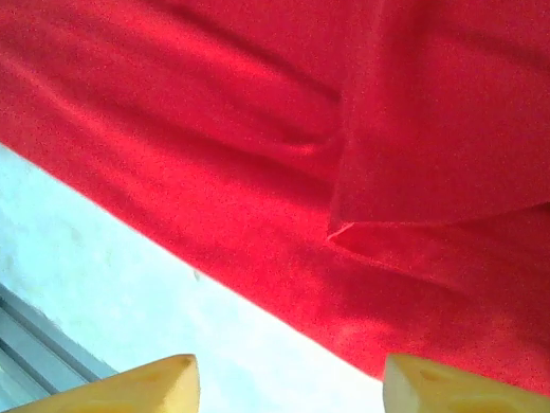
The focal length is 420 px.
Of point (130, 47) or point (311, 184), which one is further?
point (130, 47)

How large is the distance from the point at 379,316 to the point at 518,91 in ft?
0.298

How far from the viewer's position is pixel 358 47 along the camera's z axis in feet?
0.529

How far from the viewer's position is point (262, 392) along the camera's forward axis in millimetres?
189

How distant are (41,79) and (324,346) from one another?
253 mm

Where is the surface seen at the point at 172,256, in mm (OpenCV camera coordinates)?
(-54, 27, 221)

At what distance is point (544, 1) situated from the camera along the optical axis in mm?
128

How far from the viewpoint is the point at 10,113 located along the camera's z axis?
12.05 inches

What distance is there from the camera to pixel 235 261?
196 mm

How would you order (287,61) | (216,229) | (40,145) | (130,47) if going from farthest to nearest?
(40,145) → (130,47) → (216,229) → (287,61)

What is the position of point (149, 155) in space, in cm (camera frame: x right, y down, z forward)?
(-6.7, -2.7, 22.6)

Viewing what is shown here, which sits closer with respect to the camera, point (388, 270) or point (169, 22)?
point (388, 270)

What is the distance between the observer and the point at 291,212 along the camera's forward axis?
0.591 feet

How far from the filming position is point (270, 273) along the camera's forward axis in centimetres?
18.5

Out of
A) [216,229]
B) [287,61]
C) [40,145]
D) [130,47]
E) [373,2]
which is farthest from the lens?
[40,145]

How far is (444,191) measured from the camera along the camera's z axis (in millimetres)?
139

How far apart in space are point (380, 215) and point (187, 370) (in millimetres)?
87

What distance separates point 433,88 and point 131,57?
0.168m

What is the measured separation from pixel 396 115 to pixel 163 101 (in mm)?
128

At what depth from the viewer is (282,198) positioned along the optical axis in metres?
0.182

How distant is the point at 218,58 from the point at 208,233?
85 mm

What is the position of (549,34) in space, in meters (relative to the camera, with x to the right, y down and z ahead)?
(0.086, -0.054, 0.127)

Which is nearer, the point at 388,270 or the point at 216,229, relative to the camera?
the point at 388,270
